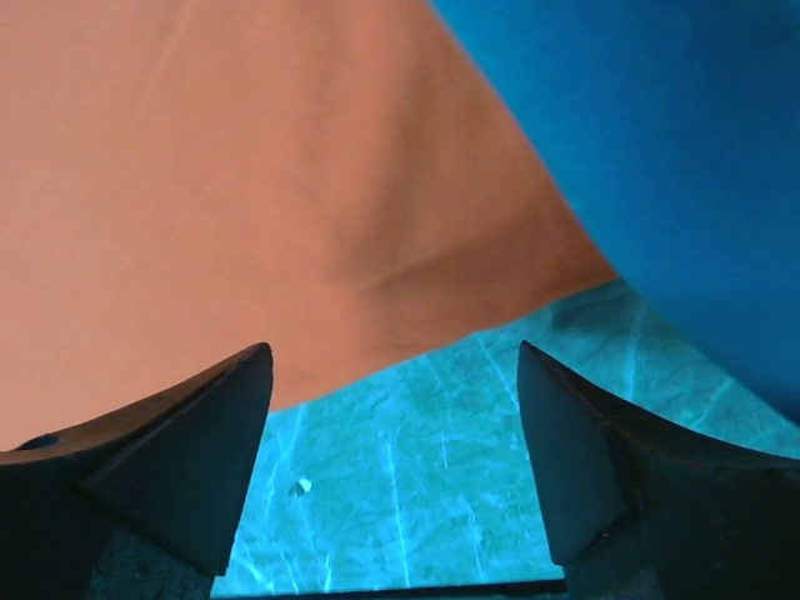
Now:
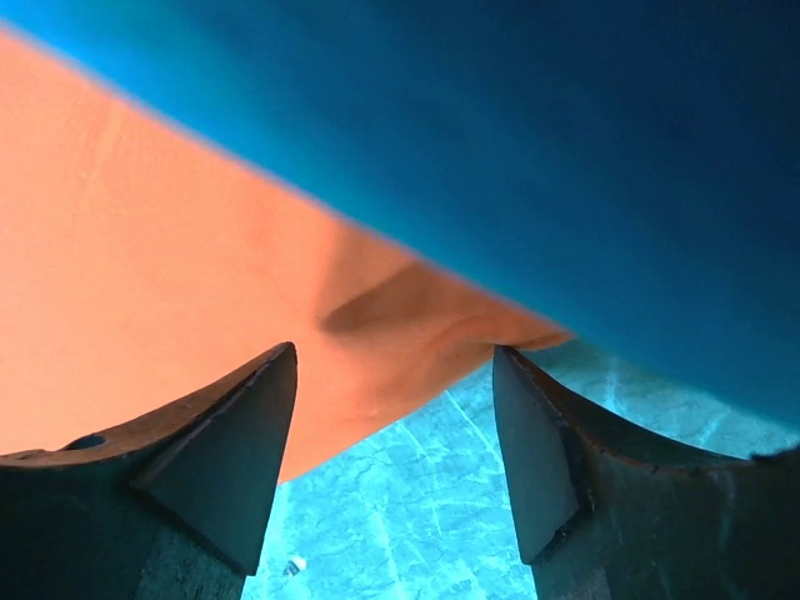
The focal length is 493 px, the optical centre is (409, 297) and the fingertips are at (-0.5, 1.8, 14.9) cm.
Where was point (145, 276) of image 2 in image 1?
[192, 185]
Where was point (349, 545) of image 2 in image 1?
[356, 472]
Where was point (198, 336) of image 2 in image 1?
[237, 251]
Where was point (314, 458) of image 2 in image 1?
[334, 381]
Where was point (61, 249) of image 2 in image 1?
[112, 149]
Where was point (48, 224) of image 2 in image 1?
[101, 123]
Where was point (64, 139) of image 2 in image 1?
[129, 37]
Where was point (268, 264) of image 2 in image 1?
[317, 185]
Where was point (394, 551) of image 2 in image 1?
[398, 481]
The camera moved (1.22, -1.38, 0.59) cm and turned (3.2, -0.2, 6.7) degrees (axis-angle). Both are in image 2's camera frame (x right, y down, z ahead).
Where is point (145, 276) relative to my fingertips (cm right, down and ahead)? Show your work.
Same point in image 1: (192, 185)
Lens distortion: small
With the camera's turn undone = (192, 185) rotated by (-3.2, 0.2, -6.7) degrees = (186, 239)
Shift in x = 186 - 145 = 41 px
Pixels from centre = 186 - 409 = -223 px
Depth = (focal length * move right - pixels from centre * move ahead) / shift = (493 * 1.22 - (-223) * 0.59) / 41 = (601.46 - (-131.57)) / 41 = 733.03 / 41 = 17.9 cm
Right of the camera = (x - centre x) * depth / focal length = (145 - 409) * 17.9 / 493 = -9.6 cm
Down from the camera = (y - centre y) * depth / focal length = (276 - 297) * 17.9 / 493 = -0.8 cm
Offset = (right, down, depth) - fingertips = (-9.6, -0.8, 17.9) - (-0.5, 1.8, 14.9) = (-9.1, -2.6, 3.0) cm
Would closing now pinch that exact spot? no
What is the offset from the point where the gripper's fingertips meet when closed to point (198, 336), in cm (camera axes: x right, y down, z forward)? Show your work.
Same point in image 1: (237, 251)
Lens distortion: small
With the camera's turn undone = (237, 251) rotated by (-3.2, 0.2, -6.7) degrees = (237, 299)
Shift in x = 237 - 198 = 39 px
Pixels from centre = 237 - 409 = -172 px
Depth = (focal length * move right - pixels from centre * move ahead) / shift = (493 * 1.22 - (-172) * 0.59) / 39 = (601.46 - (-101.48)) / 39 = 702.94 / 39 = 18.0 cm
Right of the camera = (x - centre x) * depth / focal length = (198 - 409) * 18.0 / 493 = -7.7 cm
Down from the camera = (y - centre y) * depth / focal length = (336 - 297) * 18.0 / 493 = 1.4 cm
Offset = (right, down, depth) - fingertips = (-7.7, 1.4, 18.0) - (-0.5, 1.8, 14.9) = (-7.2, -0.4, 3.1) cm
Would closing now pinch that exact spot? no
